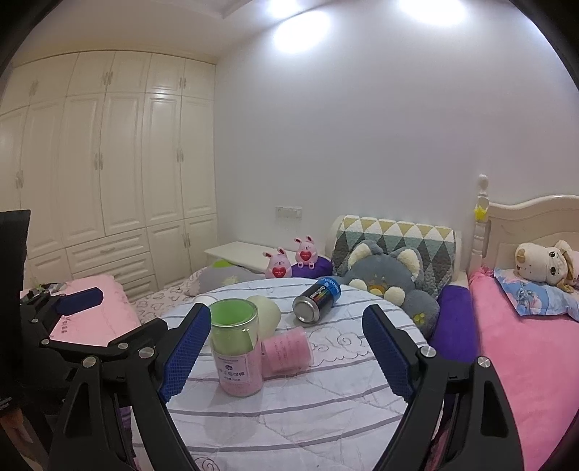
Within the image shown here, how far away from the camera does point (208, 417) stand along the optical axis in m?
0.222

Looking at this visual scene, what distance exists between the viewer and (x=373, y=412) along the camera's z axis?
0.221m

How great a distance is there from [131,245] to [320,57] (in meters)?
2.170

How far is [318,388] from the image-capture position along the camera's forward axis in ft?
0.916

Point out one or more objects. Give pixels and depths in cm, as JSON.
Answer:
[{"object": "pink cup", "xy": [287, 349], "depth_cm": 31.0}, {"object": "blue spray can", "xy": [318, 299], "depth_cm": 44.4}]

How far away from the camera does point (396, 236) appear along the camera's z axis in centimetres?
107.0

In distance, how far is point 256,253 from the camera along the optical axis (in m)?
1.763

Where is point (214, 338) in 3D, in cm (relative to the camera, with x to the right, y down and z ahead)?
(-8.6, 11.0, 24.5)

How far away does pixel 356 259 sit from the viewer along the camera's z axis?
1.083 metres

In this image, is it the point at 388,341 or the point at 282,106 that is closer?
the point at 388,341

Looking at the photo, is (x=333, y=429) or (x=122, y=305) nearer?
(x=333, y=429)

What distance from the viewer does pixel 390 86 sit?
38.13 inches

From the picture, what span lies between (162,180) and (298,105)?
135.7 centimetres

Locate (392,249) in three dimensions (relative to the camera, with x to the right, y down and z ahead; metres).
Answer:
(0.543, 0.009, 1.049)

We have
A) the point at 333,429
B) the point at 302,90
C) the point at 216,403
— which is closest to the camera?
the point at 333,429

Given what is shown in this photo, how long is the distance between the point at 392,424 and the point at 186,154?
2.348 metres

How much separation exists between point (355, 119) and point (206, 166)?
157.1cm

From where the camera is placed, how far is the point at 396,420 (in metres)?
0.199
